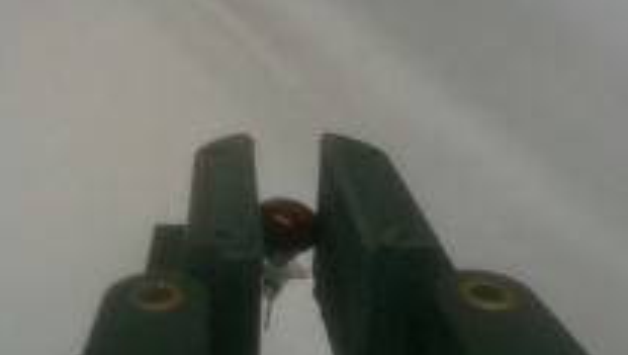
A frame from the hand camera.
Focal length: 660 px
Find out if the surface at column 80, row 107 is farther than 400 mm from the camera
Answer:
No
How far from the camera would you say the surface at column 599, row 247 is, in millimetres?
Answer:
About 175 mm
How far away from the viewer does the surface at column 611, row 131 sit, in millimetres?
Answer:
About 186 mm
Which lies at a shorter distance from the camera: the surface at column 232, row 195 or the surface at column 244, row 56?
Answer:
The surface at column 232, row 195
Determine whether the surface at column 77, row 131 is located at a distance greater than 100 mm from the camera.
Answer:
Yes
